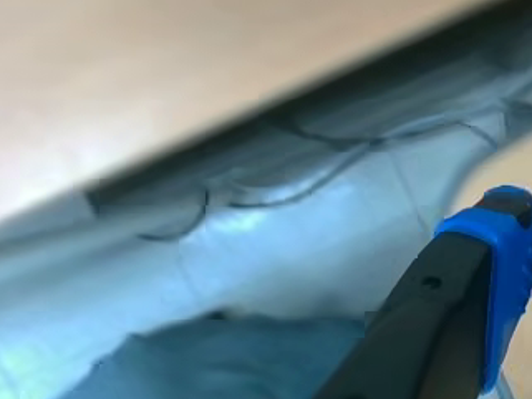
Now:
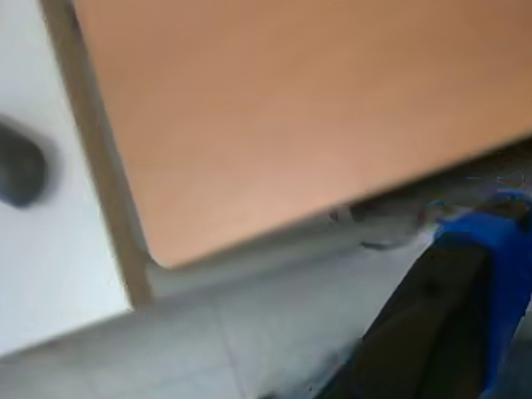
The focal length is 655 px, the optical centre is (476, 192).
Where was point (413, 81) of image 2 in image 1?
[110, 63]
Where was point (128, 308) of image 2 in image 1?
out of view
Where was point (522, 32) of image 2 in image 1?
[223, 6]
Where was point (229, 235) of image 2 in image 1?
out of view
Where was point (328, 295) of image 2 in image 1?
[115, 295]
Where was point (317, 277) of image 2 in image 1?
[100, 277]
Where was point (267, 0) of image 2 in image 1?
out of view
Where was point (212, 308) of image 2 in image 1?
out of view
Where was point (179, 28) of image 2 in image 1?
out of view
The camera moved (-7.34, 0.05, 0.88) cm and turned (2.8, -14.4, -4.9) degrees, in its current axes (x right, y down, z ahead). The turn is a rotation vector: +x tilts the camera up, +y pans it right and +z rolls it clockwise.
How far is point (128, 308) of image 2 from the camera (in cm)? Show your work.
Match in image 1: out of view, so can't triangulate
Depth ~ 54.9 cm
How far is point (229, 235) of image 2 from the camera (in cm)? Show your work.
Match in image 1: out of view, so can't triangulate
Depth ~ 51.8 cm
